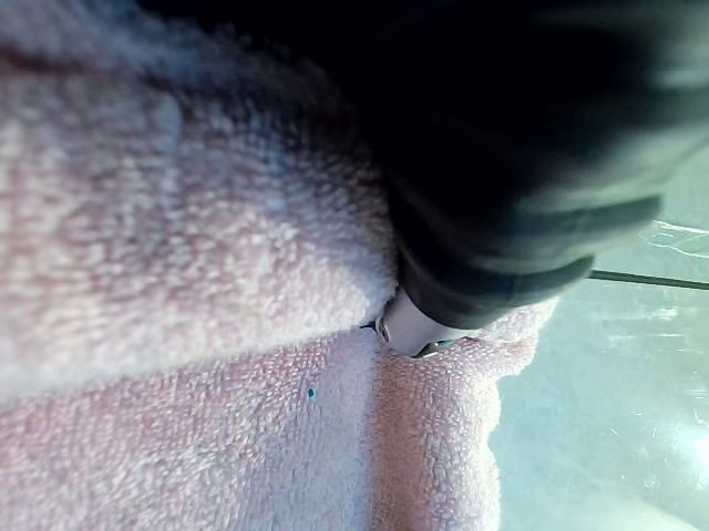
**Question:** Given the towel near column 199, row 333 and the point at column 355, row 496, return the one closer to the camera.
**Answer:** The towel near column 199, row 333

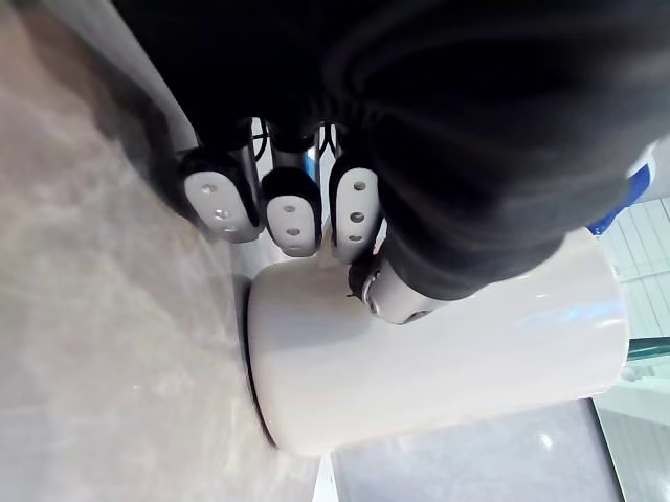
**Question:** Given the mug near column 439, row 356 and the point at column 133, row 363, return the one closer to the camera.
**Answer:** The point at column 133, row 363

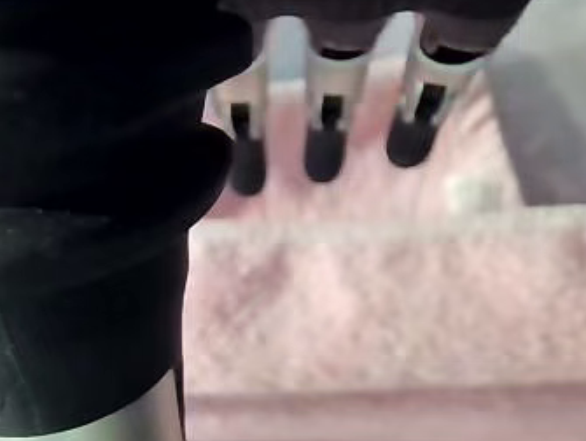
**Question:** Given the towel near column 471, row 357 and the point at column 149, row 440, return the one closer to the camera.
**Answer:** The point at column 149, row 440

